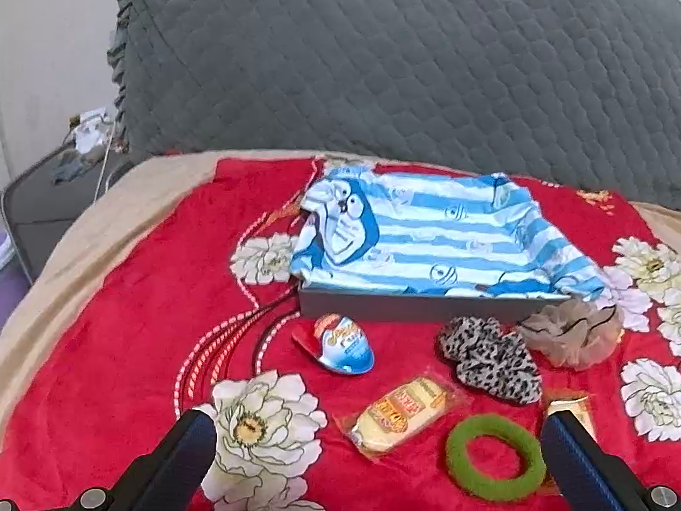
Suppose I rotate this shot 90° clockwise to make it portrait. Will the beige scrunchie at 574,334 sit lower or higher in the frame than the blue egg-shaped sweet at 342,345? lower
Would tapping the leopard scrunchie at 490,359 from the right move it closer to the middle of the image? yes
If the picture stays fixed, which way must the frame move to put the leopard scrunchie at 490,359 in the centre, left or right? right
